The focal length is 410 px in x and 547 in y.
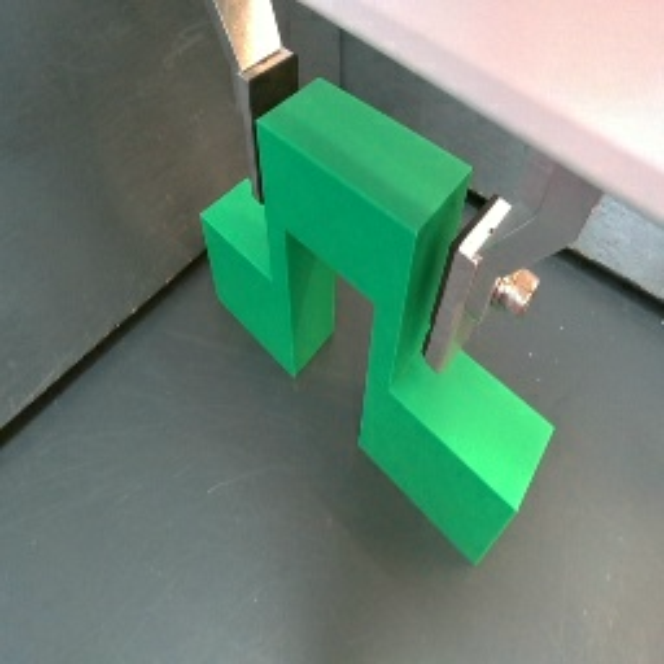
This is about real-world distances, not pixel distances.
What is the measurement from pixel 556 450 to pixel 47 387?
9.29 inches

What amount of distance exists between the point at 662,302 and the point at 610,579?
0.13 meters

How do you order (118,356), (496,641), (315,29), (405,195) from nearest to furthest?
(405,195), (496,641), (118,356), (315,29)

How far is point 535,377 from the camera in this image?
20.4cm

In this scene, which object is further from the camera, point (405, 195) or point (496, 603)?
point (496, 603)

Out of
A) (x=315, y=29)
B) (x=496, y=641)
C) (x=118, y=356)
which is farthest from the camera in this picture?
(x=315, y=29)

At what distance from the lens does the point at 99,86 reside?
0.665 feet

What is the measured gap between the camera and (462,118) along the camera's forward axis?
0.858 feet

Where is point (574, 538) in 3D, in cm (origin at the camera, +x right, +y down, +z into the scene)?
(10.3, 6.3, 16.6)

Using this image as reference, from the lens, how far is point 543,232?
94mm

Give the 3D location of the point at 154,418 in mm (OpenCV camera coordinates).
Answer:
(-80, 30, 190)

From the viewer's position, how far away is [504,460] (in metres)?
0.13

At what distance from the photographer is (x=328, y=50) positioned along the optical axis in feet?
0.94

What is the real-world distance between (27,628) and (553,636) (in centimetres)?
19.4

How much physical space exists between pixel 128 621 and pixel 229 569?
3.8cm

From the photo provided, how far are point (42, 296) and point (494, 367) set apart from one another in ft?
0.72

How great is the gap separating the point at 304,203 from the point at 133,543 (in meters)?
0.12

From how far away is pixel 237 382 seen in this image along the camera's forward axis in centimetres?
20.0

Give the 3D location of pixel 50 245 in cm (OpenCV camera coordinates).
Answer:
(-12.8, -3.2, 18.9)

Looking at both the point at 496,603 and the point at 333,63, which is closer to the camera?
the point at 496,603

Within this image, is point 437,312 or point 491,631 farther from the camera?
point 491,631

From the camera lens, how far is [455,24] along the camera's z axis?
68mm

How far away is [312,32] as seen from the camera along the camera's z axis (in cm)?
27.6
